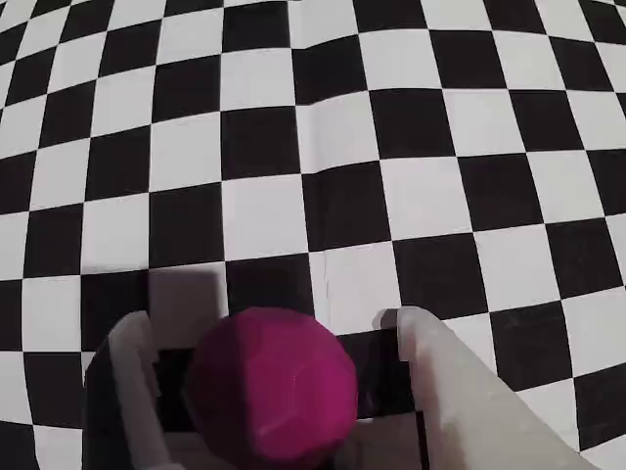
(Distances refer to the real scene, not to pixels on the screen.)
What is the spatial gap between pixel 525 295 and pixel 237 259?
69 mm

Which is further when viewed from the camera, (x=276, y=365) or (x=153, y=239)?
(x=153, y=239)

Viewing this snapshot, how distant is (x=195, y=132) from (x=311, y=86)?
33 millimetres

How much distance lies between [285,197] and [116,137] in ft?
0.172

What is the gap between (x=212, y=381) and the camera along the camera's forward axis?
87 mm

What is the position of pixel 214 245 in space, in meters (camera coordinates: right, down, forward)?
(-0.033, 0.003, 0.125)

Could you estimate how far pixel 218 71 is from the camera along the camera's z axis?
0.140 m

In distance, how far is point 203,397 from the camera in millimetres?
87

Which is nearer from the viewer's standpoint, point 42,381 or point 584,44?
point 42,381

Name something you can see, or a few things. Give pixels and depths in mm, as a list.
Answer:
- pink ball [272, 388]: 85 mm

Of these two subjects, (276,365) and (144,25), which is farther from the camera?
(144,25)

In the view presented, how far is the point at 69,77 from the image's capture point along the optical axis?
141 millimetres

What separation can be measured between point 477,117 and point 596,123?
1.52 inches

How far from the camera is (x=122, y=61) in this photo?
14.2 cm

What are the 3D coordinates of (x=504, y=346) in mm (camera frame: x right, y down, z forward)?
(36, 27, 119)

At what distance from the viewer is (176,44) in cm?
14.4

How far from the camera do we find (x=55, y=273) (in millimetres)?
121

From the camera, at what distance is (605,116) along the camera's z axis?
0.464ft
